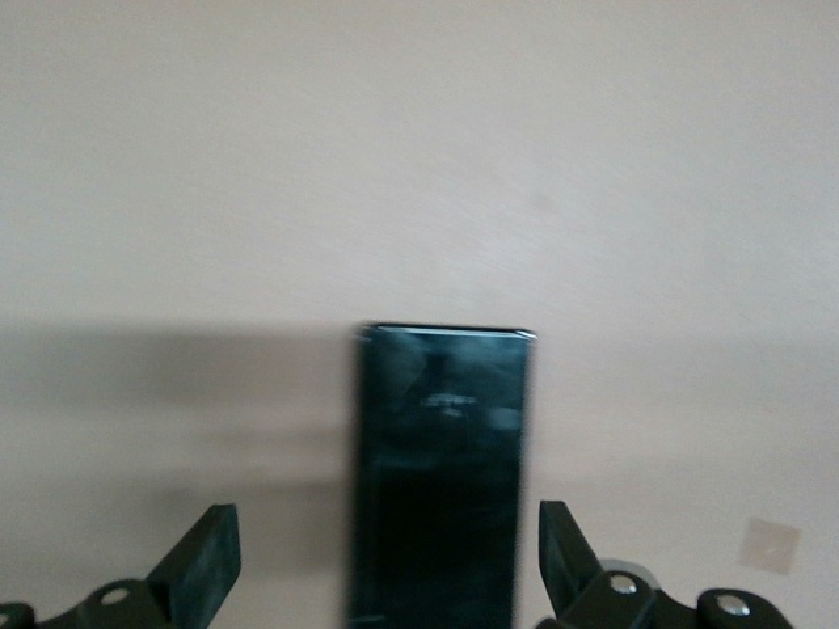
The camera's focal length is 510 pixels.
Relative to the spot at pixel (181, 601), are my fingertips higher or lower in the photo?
Higher.
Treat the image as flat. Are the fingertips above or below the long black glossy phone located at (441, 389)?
Below.
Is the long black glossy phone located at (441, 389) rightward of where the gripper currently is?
Yes.
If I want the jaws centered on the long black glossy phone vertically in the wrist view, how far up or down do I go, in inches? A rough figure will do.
1 in up.
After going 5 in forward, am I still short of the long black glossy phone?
No.
